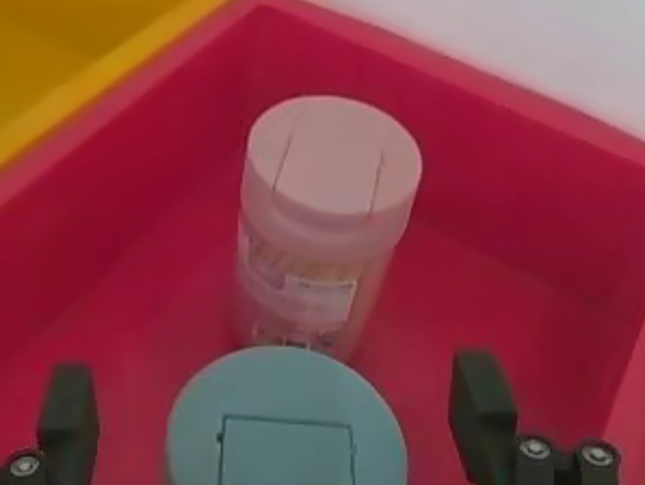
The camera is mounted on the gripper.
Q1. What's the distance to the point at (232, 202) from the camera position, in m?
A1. 0.320m.

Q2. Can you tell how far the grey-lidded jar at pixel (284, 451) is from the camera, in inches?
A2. 6.7in.

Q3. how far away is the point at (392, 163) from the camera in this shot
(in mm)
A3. 235mm.

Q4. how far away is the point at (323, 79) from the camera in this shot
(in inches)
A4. 12.2in.

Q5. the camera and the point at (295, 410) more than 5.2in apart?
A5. Yes.

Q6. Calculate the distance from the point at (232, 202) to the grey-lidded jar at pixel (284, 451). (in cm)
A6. 16.2cm.

